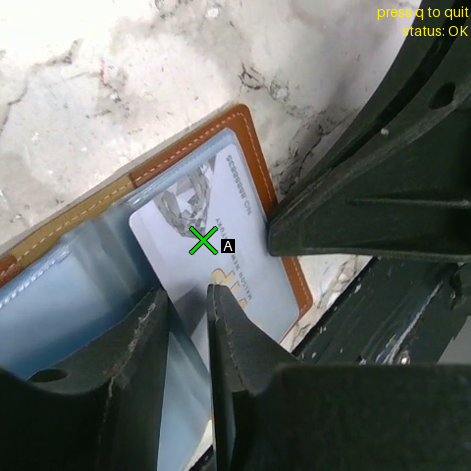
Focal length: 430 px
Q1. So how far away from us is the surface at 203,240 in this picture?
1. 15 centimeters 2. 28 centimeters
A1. 1

